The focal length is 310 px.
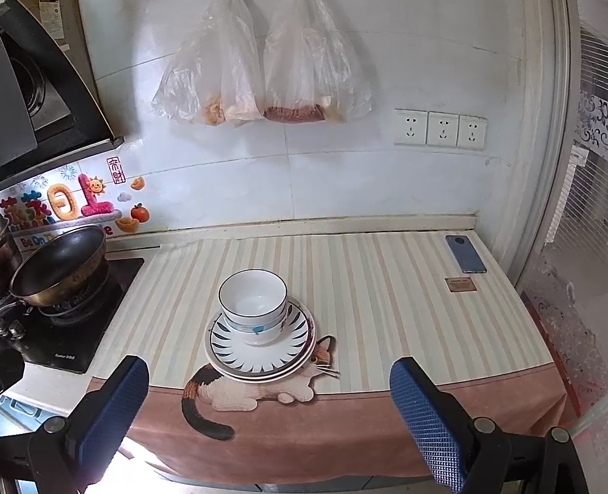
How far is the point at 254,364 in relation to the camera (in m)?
0.504

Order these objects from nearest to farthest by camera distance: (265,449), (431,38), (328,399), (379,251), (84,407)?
(84,407)
(265,449)
(328,399)
(431,38)
(379,251)

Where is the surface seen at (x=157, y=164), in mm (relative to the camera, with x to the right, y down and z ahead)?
(-392, -229, 754)

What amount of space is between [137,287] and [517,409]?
89.3 centimetres

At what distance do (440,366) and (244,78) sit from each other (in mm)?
661

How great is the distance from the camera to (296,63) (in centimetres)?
55.8

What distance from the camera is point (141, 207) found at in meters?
0.837

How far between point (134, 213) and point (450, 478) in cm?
98.3

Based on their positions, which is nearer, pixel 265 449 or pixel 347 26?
pixel 265 449

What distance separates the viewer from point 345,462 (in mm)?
394

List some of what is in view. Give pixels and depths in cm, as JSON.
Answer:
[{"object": "bowls", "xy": [253, 301], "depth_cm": 55.4}, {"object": "striped counter", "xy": [396, 283], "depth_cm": 66.7}, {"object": "wok", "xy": [60, 266], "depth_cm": 71.9}, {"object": "stacked plates", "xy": [263, 351], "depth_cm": 52.8}]

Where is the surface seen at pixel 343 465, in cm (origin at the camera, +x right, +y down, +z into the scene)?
(7.2, 34.1, 39.8)

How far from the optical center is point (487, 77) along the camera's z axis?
57.9 centimetres

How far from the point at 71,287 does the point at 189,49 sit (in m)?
0.613

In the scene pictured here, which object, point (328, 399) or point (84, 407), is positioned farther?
point (328, 399)

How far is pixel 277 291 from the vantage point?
0.541 meters

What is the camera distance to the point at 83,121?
0.558 meters

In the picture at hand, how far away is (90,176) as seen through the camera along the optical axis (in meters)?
0.755
